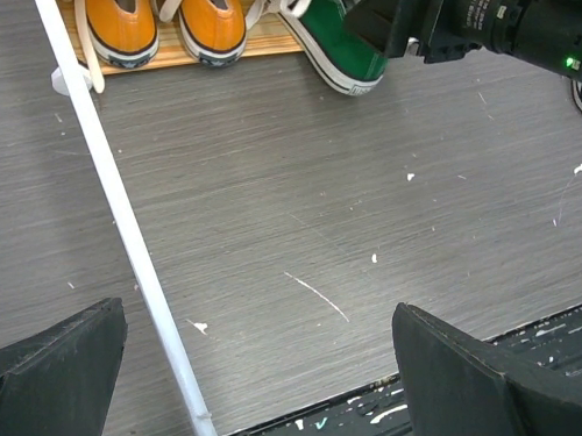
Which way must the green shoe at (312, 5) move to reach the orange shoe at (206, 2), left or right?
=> Left.
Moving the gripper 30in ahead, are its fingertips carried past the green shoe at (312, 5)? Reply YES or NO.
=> YES.
